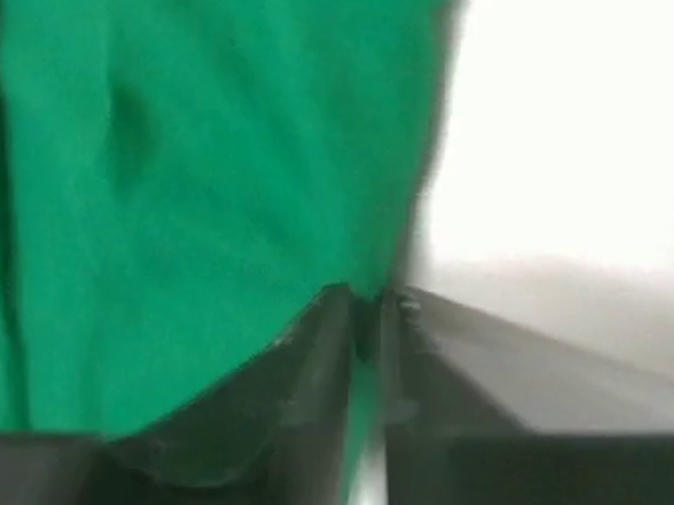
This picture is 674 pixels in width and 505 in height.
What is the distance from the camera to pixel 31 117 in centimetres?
23.2

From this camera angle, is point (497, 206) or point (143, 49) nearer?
point (497, 206)

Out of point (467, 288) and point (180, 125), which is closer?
point (467, 288)

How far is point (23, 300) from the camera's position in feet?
0.877

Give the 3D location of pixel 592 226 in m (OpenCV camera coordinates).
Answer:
(0.039, -0.004, 0.118)

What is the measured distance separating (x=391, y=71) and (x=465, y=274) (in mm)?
38

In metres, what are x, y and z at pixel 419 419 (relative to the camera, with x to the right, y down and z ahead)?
(0.009, 0.018, 0.084)

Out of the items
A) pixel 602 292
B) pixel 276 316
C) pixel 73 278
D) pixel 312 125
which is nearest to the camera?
pixel 602 292

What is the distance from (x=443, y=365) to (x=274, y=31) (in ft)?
0.258

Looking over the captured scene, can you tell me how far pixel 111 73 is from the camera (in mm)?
193

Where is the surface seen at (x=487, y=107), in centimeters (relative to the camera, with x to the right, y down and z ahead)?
(2.4, -2.3, 12.4)

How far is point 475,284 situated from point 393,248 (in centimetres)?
1.8

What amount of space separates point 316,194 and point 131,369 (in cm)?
9.9

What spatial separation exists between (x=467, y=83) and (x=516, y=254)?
29 millimetres

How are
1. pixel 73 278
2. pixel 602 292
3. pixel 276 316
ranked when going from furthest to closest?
pixel 73 278
pixel 276 316
pixel 602 292

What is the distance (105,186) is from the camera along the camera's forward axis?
0.208 metres

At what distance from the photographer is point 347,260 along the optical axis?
15.6 centimetres

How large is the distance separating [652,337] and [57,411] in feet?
0.688

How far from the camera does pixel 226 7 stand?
16.1cm

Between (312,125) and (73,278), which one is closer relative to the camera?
(312,125)

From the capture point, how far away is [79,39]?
203mm

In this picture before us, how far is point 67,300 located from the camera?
24.3 centimetres

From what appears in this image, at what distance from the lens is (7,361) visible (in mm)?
279
